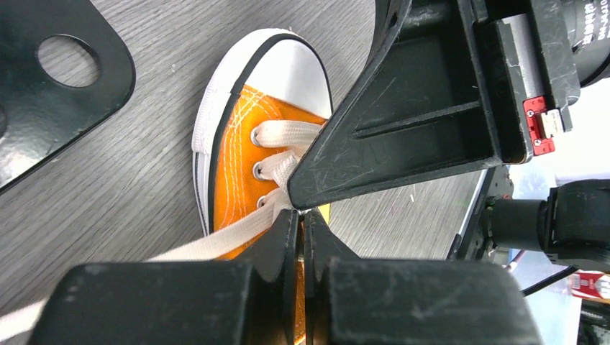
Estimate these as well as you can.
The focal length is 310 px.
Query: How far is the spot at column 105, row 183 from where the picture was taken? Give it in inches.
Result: Around 5.8 inches.
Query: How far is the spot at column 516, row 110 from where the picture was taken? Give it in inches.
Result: Around 4.1 inches.
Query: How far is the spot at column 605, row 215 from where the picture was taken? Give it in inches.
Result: Around 11.6 inches.
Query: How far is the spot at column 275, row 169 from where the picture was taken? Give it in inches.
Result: Around 6.0 inches.
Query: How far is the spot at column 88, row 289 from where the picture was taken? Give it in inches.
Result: Around 1.3 inches.
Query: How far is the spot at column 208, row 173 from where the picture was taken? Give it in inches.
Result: Around 6.1 inches.
